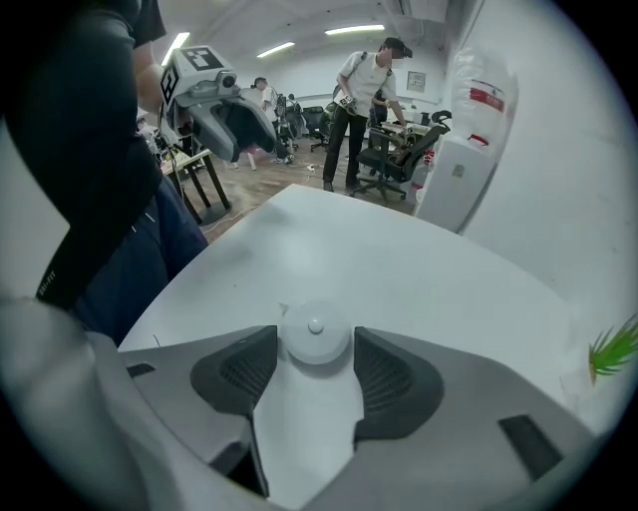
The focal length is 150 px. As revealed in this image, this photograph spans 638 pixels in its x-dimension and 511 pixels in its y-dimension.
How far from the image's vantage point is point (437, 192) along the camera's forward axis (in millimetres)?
673

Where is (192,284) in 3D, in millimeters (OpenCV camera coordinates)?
(-144, 38, 144)

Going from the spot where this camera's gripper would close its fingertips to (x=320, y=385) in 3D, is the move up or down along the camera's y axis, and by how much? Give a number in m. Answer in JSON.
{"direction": "down", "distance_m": 0.041}

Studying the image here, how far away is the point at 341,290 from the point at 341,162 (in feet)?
10.015

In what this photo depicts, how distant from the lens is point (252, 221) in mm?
208

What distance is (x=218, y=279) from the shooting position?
14.8cm

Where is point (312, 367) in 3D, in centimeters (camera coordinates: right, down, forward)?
(-0.3, 8.4, 9.5)

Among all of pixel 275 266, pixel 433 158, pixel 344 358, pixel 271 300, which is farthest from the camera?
pixel 433 158

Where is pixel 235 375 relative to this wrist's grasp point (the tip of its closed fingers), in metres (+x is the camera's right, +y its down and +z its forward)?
(-0.033, 0.008, -0.049)

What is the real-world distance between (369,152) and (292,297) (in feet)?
6.124

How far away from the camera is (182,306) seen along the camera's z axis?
12.7cm

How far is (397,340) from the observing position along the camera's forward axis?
0.078 m

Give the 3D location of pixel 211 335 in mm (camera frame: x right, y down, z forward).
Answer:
(-95, 76, 111)

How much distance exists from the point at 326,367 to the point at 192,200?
315.5 centimetres

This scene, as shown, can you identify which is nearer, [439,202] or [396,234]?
[396,234]

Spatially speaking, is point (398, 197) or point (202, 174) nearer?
point (398, 197)

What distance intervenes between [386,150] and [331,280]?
5.431 ft

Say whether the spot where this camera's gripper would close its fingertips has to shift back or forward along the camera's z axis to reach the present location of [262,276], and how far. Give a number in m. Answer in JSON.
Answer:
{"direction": "forward", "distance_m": 0.042}

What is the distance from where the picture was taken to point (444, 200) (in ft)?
2.213

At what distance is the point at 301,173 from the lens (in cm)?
235.8

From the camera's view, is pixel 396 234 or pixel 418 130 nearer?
pixel 396 234

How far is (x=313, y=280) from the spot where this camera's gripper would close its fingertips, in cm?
4.5

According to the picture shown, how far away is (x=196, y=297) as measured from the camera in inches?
5.29

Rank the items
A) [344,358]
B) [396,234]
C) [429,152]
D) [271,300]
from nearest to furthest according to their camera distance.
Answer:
1. [344,358]
2. [271,300]
3. [396,234]
4. [429,152]

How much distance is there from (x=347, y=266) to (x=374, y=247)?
0.043 m

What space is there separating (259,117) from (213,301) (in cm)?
23.8

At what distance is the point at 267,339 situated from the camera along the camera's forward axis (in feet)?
0.298
